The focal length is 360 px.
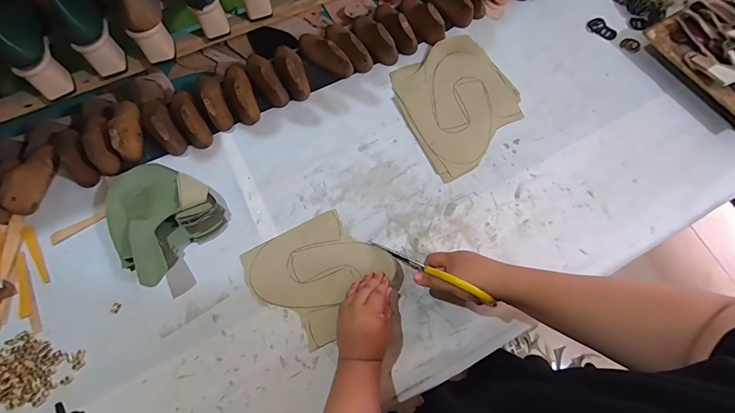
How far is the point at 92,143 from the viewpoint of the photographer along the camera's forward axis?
65.7cm

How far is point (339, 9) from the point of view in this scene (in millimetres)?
975

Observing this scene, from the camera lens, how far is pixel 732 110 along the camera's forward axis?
632 mm

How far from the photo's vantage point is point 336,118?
70.5cm

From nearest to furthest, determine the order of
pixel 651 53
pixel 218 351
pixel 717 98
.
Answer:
1. pixel 218 351
2. pixel 717 98
3. pixel 651 53

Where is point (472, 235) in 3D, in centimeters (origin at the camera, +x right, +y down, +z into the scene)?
(18.1, 4.9, 61.6)

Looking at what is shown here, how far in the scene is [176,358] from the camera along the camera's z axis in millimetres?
570

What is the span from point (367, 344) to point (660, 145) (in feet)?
2.081

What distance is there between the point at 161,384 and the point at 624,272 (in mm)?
1343

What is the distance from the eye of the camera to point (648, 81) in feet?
2.313

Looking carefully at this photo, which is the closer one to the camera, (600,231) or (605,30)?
(600,231)

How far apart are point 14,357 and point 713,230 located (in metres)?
2.035

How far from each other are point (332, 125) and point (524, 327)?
49.1 centimetres

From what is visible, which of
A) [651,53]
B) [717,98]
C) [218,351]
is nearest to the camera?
[218,351]

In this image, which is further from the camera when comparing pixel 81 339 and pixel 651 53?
pixel 651 53

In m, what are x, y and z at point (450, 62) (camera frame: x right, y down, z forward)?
(0.168, -0.292, 0.725)

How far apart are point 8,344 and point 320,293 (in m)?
0.511

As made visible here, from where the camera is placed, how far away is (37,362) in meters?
0.572

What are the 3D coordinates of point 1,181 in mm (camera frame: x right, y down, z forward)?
(-642, -44, 627)

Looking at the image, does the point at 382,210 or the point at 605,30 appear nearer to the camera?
the point at 382,210

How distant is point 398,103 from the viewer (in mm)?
708

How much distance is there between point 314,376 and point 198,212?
1.067 ft

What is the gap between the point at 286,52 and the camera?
2.427ft
